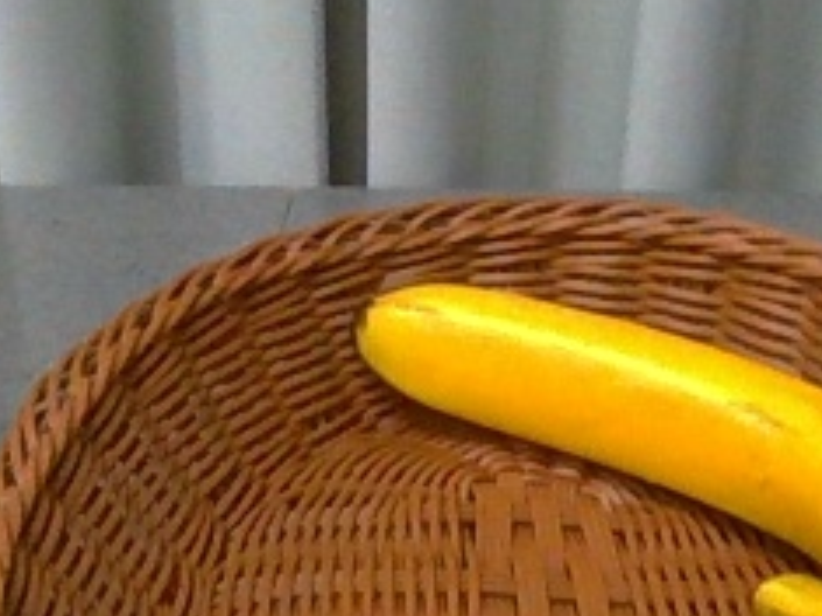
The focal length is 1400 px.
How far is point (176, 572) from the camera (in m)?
0.346
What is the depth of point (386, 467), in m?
0.397
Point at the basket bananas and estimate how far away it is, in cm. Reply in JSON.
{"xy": [662, 414], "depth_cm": 36.3}
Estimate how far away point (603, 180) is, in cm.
63.4
